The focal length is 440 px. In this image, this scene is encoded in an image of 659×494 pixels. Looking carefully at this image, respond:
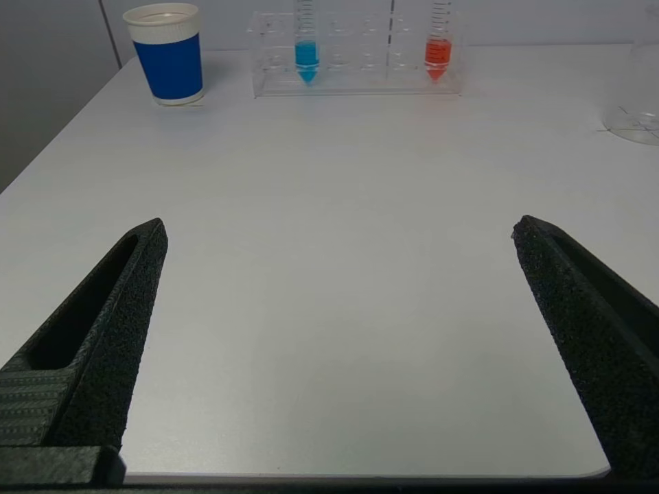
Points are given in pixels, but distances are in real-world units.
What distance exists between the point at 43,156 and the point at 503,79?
1.709ft

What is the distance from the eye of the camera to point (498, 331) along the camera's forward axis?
0.861ft

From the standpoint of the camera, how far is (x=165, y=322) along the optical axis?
266 millimetres

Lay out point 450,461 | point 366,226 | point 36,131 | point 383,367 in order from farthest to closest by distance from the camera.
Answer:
point 36,131
point 366,226
point 383,367
point 450,461

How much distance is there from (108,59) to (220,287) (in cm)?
57.0

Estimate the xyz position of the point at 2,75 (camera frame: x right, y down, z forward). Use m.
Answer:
(-0.540, -0.282, 0.698)

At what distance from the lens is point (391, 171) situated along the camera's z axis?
391 millimetres

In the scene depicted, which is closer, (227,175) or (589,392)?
(589,392)

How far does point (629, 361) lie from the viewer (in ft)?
0.26

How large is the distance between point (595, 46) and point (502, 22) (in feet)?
0.47

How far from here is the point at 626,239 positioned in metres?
0.33

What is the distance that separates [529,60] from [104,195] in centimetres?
55.2

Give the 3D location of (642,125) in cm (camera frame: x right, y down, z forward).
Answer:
(29.5, -11.4, 42.6)

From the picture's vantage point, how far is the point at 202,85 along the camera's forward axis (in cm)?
53.7

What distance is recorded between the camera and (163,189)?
0.37 metres

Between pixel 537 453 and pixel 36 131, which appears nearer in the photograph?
pixel 537 453

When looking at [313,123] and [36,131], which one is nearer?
[313,123]

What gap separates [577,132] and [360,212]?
259 mm

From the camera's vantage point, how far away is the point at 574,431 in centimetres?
21.8

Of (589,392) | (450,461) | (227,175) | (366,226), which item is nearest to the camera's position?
(589,392)

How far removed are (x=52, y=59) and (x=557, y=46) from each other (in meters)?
0.77

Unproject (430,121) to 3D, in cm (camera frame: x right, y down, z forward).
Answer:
(10.4, -13.0, 46.2)

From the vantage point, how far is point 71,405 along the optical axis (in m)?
0.07
